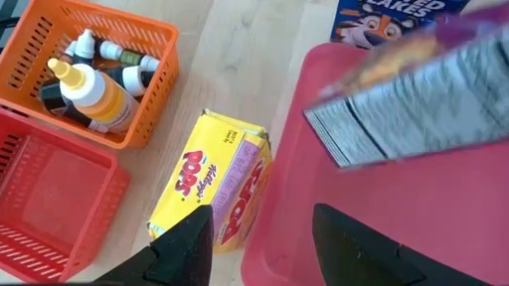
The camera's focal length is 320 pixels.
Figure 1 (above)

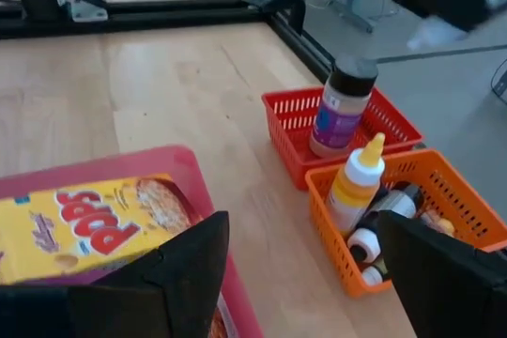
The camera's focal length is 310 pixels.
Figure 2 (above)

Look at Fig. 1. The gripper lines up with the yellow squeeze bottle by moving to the left.
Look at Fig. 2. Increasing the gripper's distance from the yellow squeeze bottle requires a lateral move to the left.
